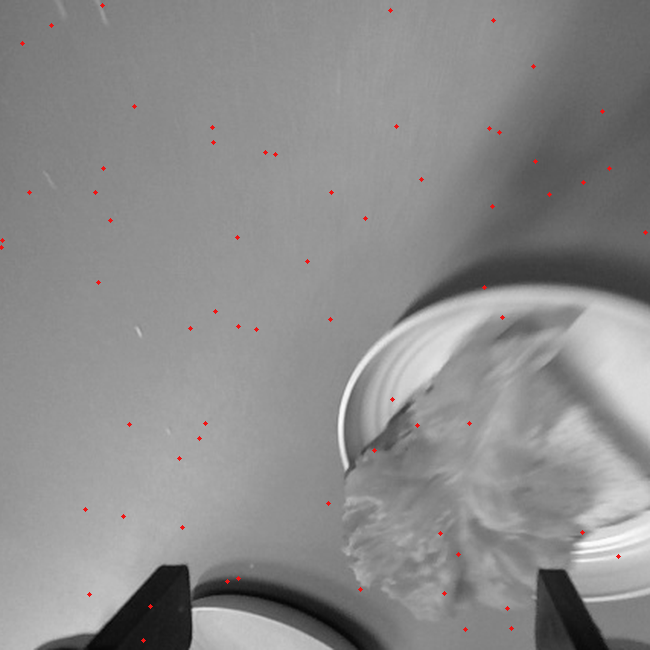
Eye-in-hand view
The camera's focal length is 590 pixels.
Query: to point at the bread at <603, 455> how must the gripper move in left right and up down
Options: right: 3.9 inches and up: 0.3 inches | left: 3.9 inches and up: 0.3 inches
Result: right: 3.9 inches and up: 0.3 inches
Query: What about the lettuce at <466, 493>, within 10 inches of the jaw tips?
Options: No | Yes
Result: Yes
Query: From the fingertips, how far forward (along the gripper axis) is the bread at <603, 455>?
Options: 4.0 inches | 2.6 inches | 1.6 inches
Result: 4.0 inches
